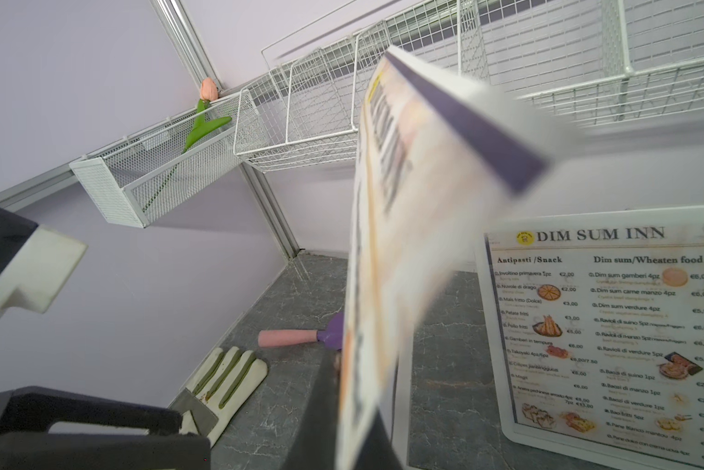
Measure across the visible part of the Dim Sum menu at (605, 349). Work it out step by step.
True span ≈ 18.5 cm
Edge pixels: (605, 228), (605, 444)
Span in pixels = 444 - 228 = 216 px
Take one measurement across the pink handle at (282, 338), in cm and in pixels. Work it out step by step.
True span ≈ 10.2 cm
Edge pixels: (258, 339), (316, 337)
Span in pixels = √((316 - 258)² + (339 - 337)²) = 58 px
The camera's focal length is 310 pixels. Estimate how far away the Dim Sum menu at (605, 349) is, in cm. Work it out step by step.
Depth = focal length × true span / span in pixels = 310 × 18.5 / 216 = 26.6 cm
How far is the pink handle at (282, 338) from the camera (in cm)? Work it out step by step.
Depth = focal length × true span / span in pixels = 310 × 10.2 / 58 = 54.5 cm
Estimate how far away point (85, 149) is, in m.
0.504
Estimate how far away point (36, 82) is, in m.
0.464
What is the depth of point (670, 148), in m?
0.338
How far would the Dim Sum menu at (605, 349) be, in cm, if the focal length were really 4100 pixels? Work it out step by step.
Depth = focal length × true span / span in pixels = 4100 × 18.5 / 216 = 351.2 cm
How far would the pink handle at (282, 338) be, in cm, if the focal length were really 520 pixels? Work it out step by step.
Depth = focal length × true span / span in pixels = 520 × 10.2 / 58 = 91.4 cm
